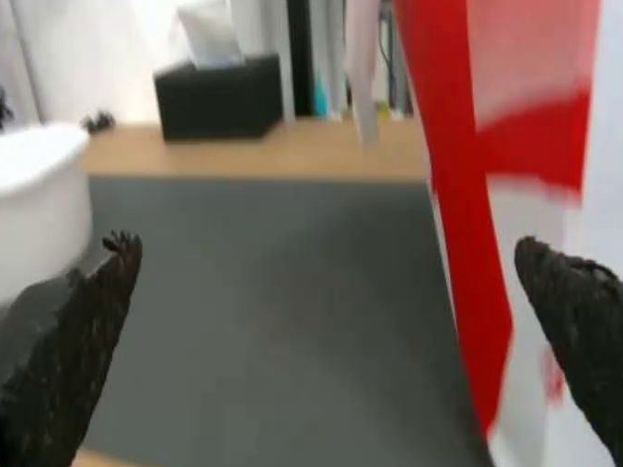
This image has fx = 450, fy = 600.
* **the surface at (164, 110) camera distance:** 32.1 inches
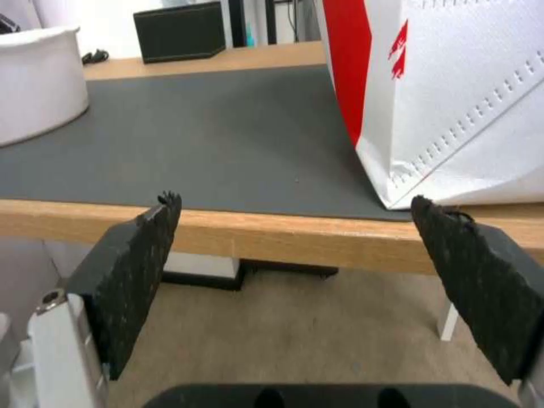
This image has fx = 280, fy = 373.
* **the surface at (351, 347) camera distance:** 39.9 inches
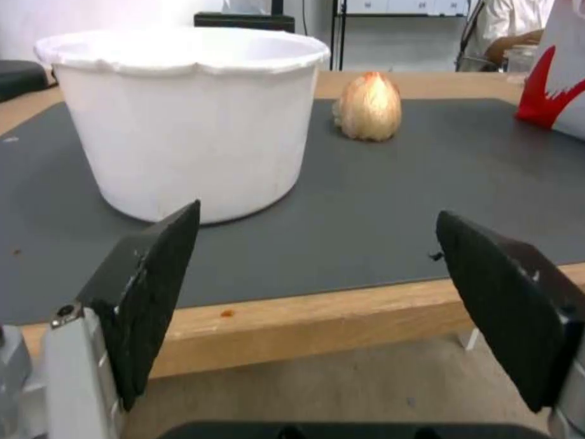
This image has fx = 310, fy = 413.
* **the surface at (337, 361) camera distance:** 45.1 inches
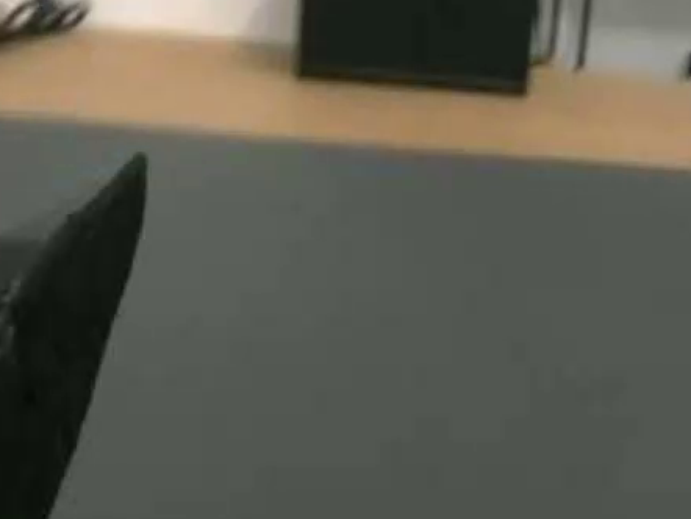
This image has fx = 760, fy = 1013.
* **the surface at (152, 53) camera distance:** 26.1 inches
